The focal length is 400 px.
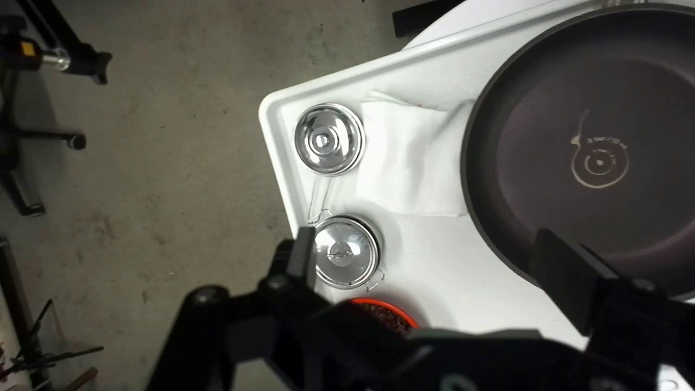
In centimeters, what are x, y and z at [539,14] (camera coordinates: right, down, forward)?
(21.5, -20.0, 44.1)

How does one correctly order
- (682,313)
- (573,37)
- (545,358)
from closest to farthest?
(545,358) → (682,313) → (573,37)

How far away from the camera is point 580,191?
0.47 meters

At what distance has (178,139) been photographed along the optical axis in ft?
5.13

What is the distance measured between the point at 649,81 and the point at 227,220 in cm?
140.1

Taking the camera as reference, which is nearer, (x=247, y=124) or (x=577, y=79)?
(x=577, y=79)

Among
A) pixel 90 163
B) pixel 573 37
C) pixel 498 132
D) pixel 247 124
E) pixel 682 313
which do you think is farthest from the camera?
pixel 90 163

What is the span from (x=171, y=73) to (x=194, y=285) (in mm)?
860

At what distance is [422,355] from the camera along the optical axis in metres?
0.08

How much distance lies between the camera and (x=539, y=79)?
45.9 centimetres

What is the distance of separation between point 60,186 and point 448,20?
1936 mm

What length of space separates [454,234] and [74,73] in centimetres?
47.1

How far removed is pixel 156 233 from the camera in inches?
66.24

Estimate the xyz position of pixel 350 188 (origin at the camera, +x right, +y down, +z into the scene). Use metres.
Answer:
(0.007, -0.010, 0.572)

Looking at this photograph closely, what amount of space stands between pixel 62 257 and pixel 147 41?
1109mm

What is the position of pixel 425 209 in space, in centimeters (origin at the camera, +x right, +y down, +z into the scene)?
(10.5, 1.9, 51.9)

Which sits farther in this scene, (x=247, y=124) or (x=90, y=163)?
(x=90, y=163)

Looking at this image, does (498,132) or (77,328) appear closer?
(498,132)

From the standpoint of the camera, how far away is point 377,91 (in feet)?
1.74

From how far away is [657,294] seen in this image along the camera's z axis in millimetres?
113

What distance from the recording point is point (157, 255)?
1.70 m

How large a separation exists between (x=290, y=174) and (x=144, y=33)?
1.31m

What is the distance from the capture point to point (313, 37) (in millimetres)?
1327
